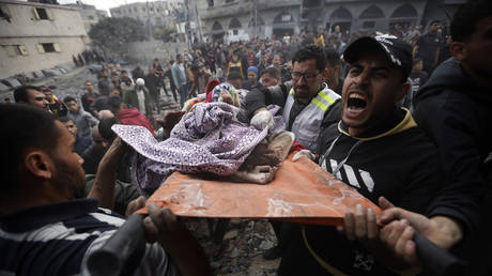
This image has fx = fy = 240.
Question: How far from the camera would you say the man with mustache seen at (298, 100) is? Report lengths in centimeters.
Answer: Approximately 117.0 cm.

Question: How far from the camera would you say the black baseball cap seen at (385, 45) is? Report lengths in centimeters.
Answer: Approximately 65.7 cm.

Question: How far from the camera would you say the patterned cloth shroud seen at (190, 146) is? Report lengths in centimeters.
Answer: Approximately 70.7 cm.

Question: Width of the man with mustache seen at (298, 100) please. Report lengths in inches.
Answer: roughly 16.9 in

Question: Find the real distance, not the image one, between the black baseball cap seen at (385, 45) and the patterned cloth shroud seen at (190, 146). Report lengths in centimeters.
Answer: The distance is about 60.7 cm.

